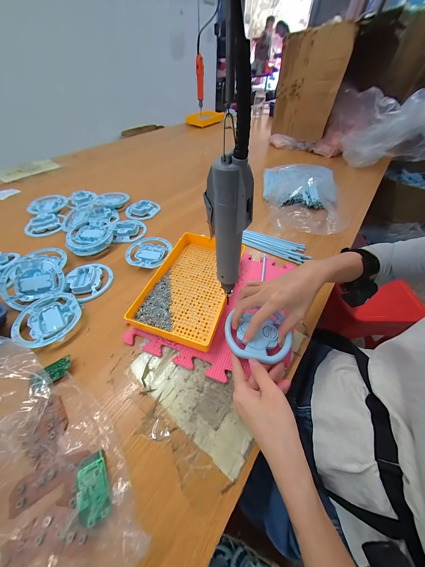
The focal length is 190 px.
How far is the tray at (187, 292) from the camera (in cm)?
38.6
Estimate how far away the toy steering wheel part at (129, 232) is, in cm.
51.2
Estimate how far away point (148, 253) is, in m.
0.44
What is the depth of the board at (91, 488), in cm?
21.1
